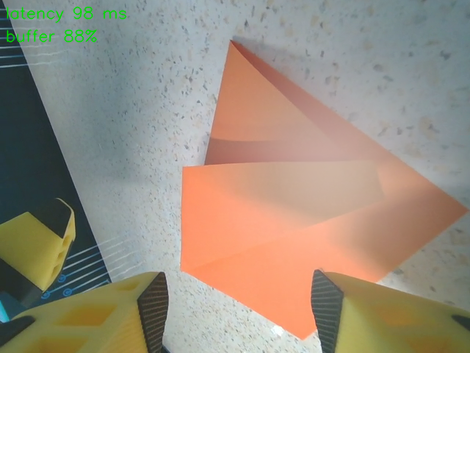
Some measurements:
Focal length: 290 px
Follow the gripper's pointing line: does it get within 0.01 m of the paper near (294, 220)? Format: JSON {"value": false}
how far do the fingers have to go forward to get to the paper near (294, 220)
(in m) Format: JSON {"value_m": 0.022}
